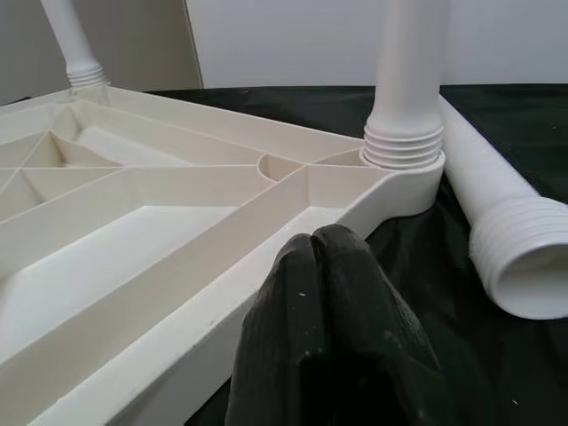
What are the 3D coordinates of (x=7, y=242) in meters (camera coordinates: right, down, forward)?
(-0.149, 0.019, 0.190)

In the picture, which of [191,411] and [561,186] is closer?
[191,411]

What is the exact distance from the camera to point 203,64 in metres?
0.507

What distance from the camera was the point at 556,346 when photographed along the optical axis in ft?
0.424

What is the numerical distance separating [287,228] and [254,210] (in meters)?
0.029

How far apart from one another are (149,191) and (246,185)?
0.234 ft

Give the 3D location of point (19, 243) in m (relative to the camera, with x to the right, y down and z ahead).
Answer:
(-0.146, 0.019, 0.194)

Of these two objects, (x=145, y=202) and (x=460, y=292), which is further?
(x=145, y=202)

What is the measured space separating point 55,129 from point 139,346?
0.331m

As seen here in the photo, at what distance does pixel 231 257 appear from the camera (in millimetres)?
180

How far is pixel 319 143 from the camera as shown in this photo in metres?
0.235

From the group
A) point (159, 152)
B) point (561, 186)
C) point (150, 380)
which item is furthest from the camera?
point (159, 152)

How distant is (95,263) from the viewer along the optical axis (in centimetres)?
20.1

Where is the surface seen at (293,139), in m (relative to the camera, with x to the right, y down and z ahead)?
(0.006, -0.048, 0.249)

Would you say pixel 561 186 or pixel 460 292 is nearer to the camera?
pixel 460 292

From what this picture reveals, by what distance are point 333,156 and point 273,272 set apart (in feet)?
0.474

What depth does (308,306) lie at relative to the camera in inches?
2.40

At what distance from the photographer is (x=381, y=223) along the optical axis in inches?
7.86

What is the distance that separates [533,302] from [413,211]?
77 millimetres

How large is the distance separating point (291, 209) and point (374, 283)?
147mm

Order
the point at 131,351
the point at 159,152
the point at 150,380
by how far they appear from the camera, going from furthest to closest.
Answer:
the point at 159,152, the point at 131,351, the point at 150,380

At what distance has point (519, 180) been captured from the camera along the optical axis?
175mm

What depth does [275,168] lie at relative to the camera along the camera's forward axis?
0.219 m
